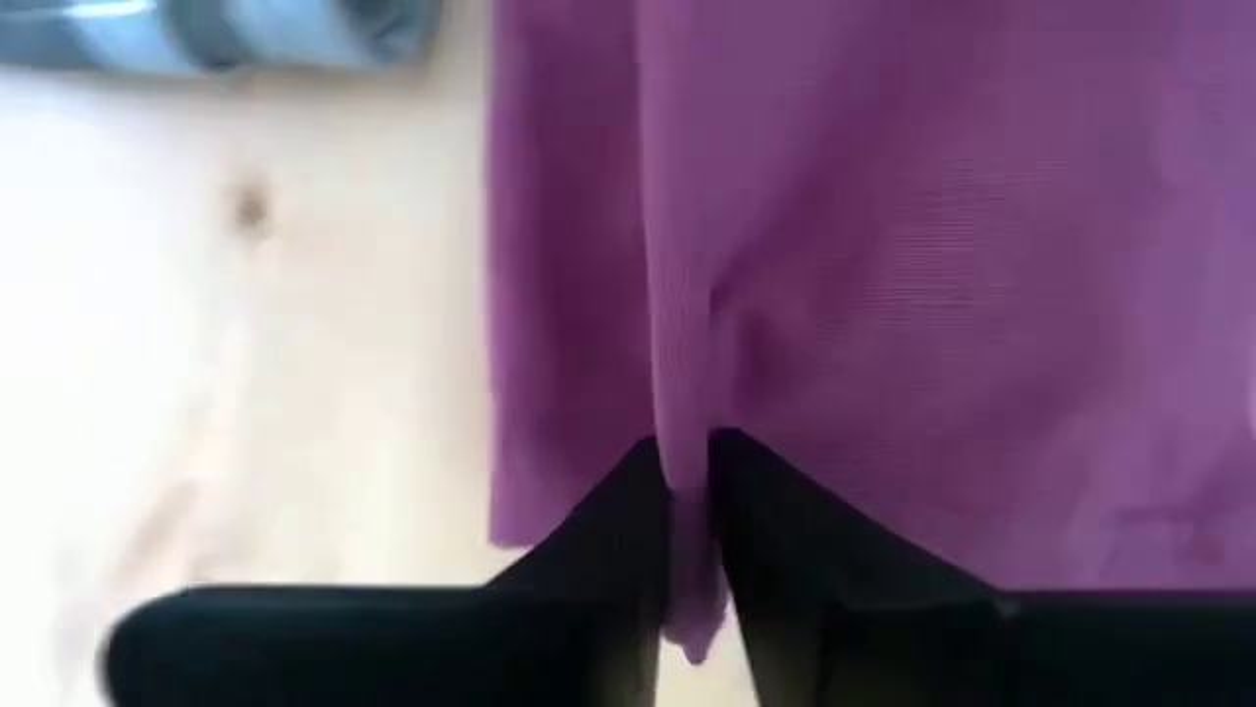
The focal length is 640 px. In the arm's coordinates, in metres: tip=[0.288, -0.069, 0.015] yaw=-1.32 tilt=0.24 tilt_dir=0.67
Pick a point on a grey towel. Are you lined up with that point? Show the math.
Grey towel: at (189, 38)
Going straight down, the gripper lands at: (691, 471)
Error right in the picture ≈ -0.098 m
Error up in the picture ≈ 0.080 m
Picture right, in the arm's axes = (cos(yaw), sin(yaw)) = (cos(-1.32), sin(-1.32)) = (0.248, -0.969)
Picture up, in the arm's axes = (-sin(yaw), cos(yaw)) = (0.969, 0.248)
Move = error right × picture right + error up × picture up = -0.098 × (0.248, -0.969) + 0.080 × (0.969, 0.248) = (0.053, 0.115) m
New position = tip + move = (0.288, -0.069) + (0.053, 0.115) = (0.341, 0.046) m
Distance to move = √(0.053² + 0.115²) = 0.127 m
Lined up (within 0.02 m)? 0.127 ≥ 0.02, so no
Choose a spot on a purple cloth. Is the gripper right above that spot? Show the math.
Purple cloth: at (874, 238)
Going straight down, the gripper lands at: (691, 471)
Error right in the picture ≈ 0.035 m
Error up in the picture ≈ 0.041 m
Picture right, in the arm's axes = (cos(yaw), sin(yaw)) = (cos(-1.32), sin(-1.32)) = (0.248, -0.969)
Picture up, in the arm's axes = (-sin(yaw), cos(yaw)) = (0.969, 0.248)
Move = error right × picture right + error up × picture up = 0.035 × (0.248, -0.969) + 0.041 × (0.969, 0.248) = (0.048, -0.024) m
New position = tip + move = (0.288, -0.069) + (0.048, -0.024) = (0.336, -0.093) m
Distance to move = √(0.048² + (-0.024)²) = 0.054 m
Lined up (within 0.02 m)? 0.054 ≥ 0.02, so no
